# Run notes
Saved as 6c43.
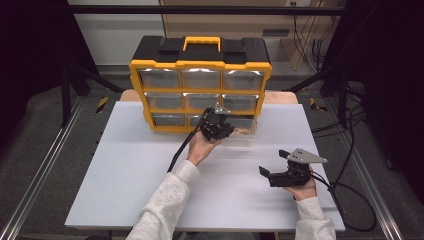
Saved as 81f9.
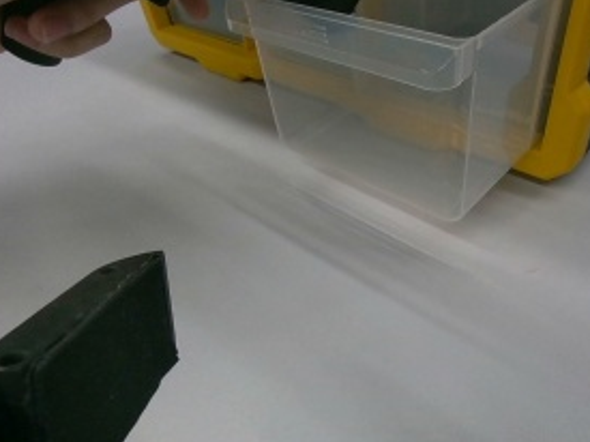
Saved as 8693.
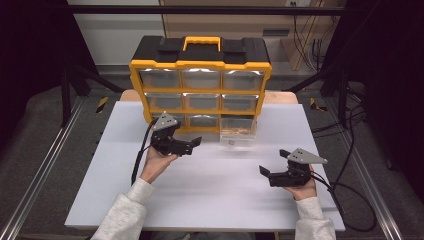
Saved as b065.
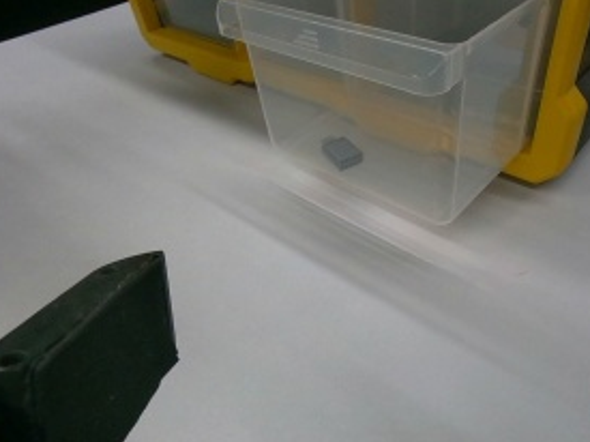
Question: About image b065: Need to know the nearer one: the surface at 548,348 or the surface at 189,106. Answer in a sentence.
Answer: Pretty sure it's the surface at 548,348.

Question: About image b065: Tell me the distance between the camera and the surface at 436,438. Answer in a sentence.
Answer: I'd estimate 149 millimeters.

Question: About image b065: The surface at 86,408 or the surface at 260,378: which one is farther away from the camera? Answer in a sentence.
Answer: I think the surface at 260,378.

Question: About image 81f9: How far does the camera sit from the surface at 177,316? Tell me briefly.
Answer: About 212 millimeters from the camera.

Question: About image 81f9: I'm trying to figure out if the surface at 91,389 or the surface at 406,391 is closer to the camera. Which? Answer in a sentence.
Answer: The surface at 91,389 is closest.

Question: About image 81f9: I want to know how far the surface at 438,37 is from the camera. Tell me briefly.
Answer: Looks like 142 millimeters.

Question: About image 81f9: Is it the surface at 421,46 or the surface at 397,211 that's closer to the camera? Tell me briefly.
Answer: Closer: the surface at 421,46

